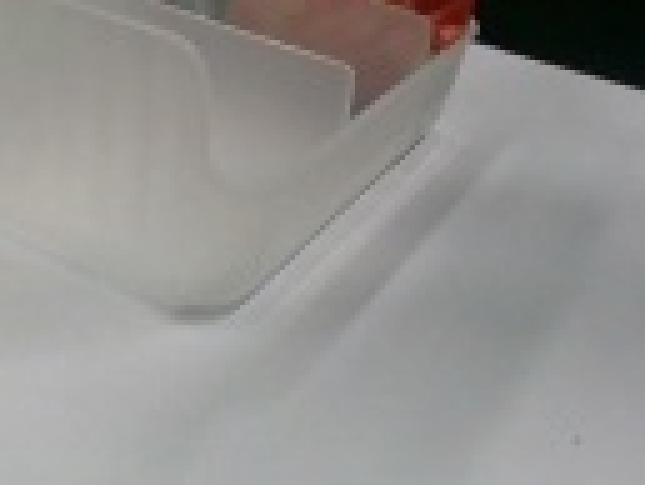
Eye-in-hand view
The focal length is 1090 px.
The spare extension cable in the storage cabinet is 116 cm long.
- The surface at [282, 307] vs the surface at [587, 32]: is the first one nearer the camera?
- Yes.
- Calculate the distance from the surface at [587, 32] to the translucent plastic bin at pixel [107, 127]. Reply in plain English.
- The segment joining the surface at [587, 32] and the translucent plastic bin at pixel [107, 127] has a length of 25.5 inches.
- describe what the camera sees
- A pale, translucent plastic container with a dipped front edge sits on a white surface, with upright panels and something red inside it. The surface has soft shadows and a small dark speck, and the top right corner of the view is dark. The image is quite blurry.
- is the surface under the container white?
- Yes, the container is sitting on a white surface.
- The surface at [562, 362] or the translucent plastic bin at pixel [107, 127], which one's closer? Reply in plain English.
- Of the two, the translucent plastic bin at pixel [107, 127] and the surface at [562, 362], the one nearest the camera is the translucent plastic bin at pixel [107, 127].
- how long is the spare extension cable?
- 116 cm
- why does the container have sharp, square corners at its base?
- It doesn't, the base corner in view is rounded.
